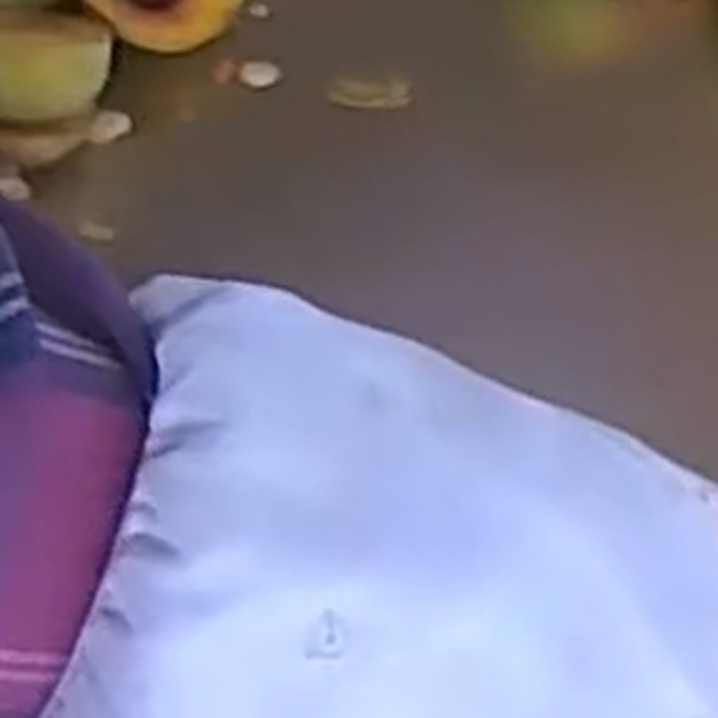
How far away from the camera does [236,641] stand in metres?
0.273

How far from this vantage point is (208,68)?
654mm

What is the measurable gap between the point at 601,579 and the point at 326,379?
57 mm

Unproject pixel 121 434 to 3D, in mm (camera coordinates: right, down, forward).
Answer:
(-36, 12, 284)

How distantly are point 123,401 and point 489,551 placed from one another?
0.207 ft

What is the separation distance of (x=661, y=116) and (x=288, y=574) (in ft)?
1.547

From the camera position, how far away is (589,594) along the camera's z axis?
0.980 ft

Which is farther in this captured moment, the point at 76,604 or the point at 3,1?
the point at 3,1

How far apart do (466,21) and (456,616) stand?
0.472 m

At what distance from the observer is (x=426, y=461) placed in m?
0.297

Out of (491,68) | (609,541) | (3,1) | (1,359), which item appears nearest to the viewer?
(1,359)

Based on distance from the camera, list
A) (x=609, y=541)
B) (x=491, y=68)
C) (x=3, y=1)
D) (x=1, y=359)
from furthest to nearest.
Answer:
(x=491, y=68), (x=3, y=1), (x=609, y=541), (x=1, y=359)

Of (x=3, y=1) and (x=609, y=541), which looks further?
(x=3, y=1)

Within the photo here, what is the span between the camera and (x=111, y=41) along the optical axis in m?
0.641

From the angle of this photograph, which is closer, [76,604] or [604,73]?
[76,604]

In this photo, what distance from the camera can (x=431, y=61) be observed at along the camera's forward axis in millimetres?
729

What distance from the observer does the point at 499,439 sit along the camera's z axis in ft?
1.010

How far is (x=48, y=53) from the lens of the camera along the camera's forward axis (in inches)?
24.72

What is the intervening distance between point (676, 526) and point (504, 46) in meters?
0.440

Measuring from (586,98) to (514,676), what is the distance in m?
0.461

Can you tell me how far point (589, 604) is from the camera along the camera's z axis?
11.73 inches

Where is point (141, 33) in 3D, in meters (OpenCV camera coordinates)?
(-0.075, -0.114, 0.642)

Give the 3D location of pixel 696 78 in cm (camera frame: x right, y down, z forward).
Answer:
(13.4, -11.1, 70.6)
